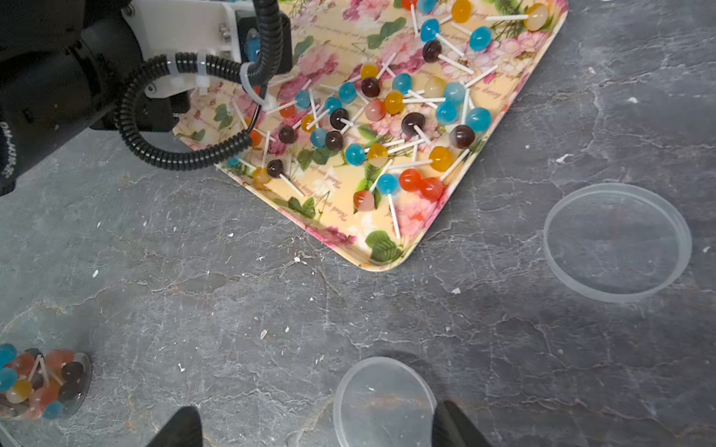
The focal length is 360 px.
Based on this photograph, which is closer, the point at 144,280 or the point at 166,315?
the point at 166,315

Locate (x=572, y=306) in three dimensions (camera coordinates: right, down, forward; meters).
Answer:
(0.105, 0.039, 0.193)

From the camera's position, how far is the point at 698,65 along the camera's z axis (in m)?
0.22

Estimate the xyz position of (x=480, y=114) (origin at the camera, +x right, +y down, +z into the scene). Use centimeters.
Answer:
(7.5, -6.4, 23.6)

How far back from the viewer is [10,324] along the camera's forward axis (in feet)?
1.16

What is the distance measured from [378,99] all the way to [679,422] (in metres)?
0.24

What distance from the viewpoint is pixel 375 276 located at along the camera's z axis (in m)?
0.23

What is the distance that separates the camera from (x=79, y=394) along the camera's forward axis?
0.28 metres

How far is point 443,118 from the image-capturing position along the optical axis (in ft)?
0.79

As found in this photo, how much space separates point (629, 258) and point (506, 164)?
7.7 centimetres

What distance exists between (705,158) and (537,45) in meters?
0.11

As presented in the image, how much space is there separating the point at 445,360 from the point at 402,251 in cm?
6.4

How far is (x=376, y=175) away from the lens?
0.26m

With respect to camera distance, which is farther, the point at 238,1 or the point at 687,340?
the point at 238,1

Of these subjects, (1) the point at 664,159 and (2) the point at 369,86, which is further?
(2) the point at 369,86

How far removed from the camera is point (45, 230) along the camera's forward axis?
40.6 centimetres

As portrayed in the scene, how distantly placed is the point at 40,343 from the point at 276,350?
28.7cm

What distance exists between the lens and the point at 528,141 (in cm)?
23.6

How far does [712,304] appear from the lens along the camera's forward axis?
177mm

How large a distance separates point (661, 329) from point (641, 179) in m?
0.07

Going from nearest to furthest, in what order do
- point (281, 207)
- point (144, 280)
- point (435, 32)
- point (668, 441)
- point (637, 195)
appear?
point (668, 441)
point (637, 195)
point (281, 207)
point (435, 32)
point (144, 280)

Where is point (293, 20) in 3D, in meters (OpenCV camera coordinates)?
(-0.069, -0.197, 0.370)

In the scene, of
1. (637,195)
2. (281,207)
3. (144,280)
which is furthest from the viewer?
(144,280)
